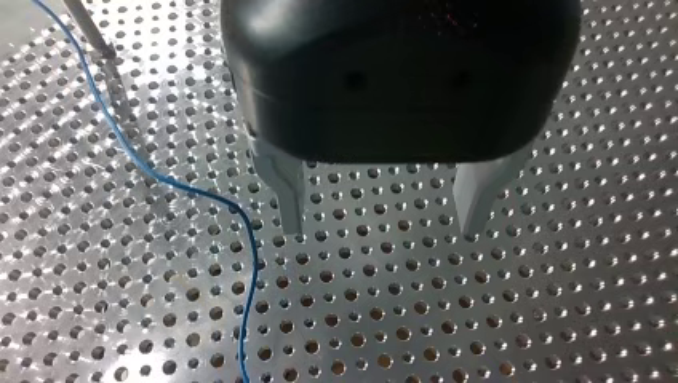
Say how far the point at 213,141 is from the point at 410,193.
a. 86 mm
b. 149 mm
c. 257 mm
b
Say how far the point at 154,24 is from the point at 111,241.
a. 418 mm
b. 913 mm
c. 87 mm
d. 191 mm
d
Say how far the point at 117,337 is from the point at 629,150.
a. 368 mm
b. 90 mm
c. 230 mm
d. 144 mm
a
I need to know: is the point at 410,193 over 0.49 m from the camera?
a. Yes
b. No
b
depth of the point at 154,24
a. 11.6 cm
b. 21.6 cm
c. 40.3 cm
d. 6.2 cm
c
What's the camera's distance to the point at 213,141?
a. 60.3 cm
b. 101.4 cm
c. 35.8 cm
c
